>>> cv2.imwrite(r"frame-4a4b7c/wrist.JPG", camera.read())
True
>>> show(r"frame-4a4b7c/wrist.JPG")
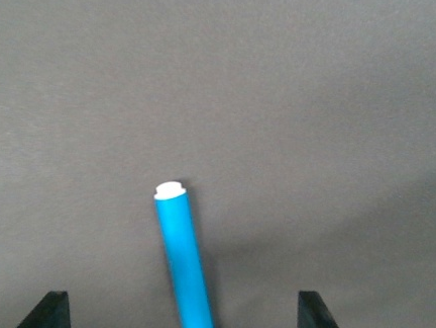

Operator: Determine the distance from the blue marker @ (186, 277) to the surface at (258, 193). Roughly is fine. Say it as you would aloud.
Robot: six centimetres
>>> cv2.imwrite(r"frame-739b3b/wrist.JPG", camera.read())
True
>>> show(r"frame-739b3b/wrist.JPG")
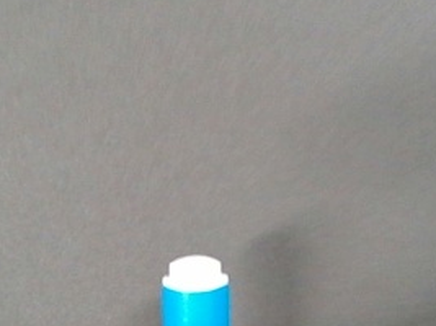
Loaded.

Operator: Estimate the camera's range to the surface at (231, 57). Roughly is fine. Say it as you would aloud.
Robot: nineteen centimetres
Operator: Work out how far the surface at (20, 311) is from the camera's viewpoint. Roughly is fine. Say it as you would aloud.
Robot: nineteen centimetres
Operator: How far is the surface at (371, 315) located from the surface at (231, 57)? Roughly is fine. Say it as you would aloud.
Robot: nine centimetres
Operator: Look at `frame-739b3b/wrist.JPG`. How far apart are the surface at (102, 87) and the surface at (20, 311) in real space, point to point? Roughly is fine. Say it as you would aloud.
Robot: seven centimetres
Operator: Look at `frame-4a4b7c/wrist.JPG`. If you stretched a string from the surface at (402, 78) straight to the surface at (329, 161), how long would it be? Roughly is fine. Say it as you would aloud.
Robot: five centimetres
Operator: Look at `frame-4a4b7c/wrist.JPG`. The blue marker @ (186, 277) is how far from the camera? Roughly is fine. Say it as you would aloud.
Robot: nineteen centimetres
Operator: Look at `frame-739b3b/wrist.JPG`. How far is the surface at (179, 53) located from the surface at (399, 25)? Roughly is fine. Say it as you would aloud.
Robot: six centimetres
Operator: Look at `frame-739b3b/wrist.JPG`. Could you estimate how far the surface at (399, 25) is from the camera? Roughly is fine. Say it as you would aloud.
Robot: eighteen centimetres
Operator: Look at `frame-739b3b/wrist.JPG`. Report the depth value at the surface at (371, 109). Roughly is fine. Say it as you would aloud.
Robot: nineteen centimetres
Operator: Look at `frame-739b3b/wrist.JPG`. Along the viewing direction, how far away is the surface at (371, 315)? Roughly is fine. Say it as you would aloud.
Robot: nineteen centimetres
